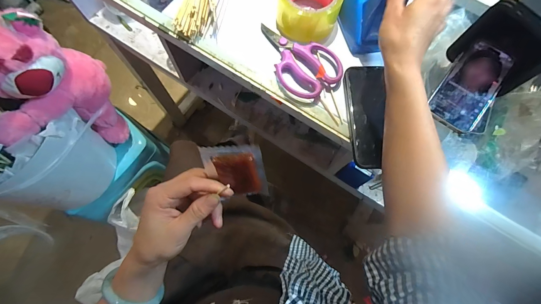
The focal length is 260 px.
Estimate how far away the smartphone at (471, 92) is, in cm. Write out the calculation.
Edge pixels: (491, 44), (449, 128)
True size across the view ≈ 13.9 cm
Size in pixels = √((491 - 449)² + (128 - 44)²) = 94 px
Depth = focal length × true size / size in pixels = 260 × 13.9 / 94 = 38.4 cm
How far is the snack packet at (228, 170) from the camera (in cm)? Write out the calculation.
Edge pixels: (198, 147), (268, 194)
True size across the view ≈ 8.5 cm
Size in pixels = √((268 - 198)² + (194 - 147)²) = 84 px
Depth = focal length × true size / size in pixels = 260 × 8.5 / 84 = 26.3 cm
